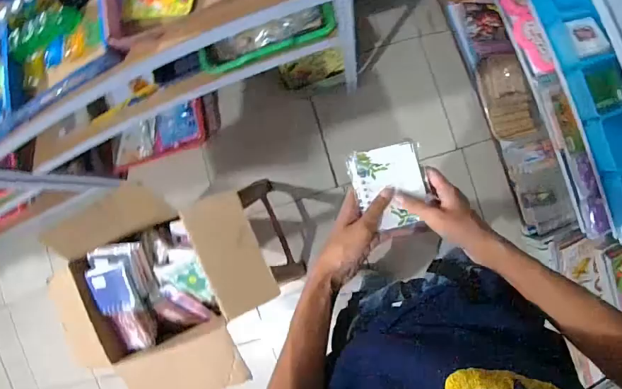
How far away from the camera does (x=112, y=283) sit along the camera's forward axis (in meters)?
0.743

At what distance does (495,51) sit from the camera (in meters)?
1.182

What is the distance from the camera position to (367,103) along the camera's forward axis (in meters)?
1.354

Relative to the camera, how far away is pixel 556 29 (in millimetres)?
704

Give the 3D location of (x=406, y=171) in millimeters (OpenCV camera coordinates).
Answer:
(117, -28, 531)

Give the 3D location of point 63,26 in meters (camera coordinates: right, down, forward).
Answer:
(-0.481, -0.308, 0.679)

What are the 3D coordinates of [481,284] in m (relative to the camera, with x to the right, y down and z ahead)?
(0.192, 0.103, 0.461)

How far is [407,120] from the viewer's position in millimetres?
1333

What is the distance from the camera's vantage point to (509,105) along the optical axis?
46.43 inches

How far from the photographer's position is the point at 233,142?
1407mm

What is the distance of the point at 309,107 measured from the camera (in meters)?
1.367

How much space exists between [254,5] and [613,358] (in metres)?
0.711

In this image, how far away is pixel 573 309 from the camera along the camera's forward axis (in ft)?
1.224
